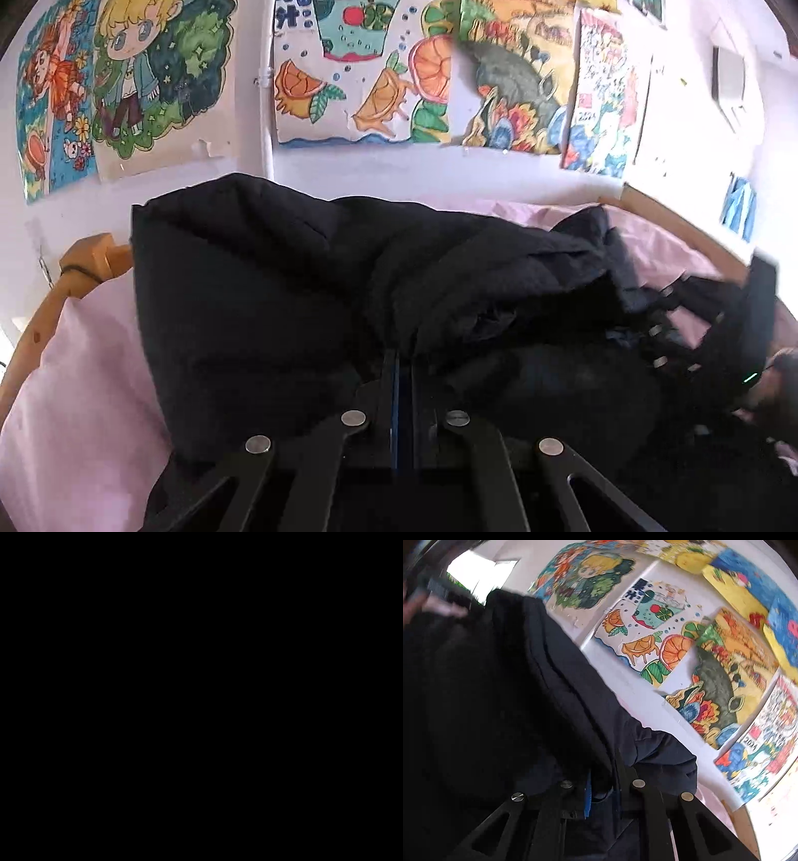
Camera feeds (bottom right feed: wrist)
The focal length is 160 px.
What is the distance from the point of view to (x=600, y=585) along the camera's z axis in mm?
447

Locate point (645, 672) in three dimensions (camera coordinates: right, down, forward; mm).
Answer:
(124, -79, 424)

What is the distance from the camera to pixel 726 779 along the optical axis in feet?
1.044

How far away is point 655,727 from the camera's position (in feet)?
1.399

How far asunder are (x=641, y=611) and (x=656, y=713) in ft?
0.995

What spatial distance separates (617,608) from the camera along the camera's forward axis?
43.3 cm

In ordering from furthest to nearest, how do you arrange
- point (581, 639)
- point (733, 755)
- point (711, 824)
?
point (581, 639) > point (733, 755) > point (711, 824)

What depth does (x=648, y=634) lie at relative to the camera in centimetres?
40.6

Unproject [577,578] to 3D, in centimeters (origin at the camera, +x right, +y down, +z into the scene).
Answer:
(-8.9, -48.3, 48.0)

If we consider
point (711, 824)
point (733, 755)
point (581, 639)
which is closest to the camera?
point (711, 824)

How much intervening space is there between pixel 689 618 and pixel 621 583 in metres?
0.246

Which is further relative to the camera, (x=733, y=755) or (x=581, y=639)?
(x=581, y=639)

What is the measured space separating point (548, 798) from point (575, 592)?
630 millimetres

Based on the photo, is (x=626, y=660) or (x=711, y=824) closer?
(x=711, y=824)

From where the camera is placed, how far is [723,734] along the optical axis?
333 millimetres

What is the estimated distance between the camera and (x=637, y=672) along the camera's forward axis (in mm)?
433

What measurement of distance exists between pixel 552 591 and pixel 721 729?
2.576 ft

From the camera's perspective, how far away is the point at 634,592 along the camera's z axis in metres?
0.402

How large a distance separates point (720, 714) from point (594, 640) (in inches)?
17.20

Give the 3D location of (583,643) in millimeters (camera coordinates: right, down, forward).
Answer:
(-56, -189, 500)

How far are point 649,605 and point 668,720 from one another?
344mm

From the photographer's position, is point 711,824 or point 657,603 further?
point 657,603

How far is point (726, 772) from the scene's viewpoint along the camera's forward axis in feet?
1.051
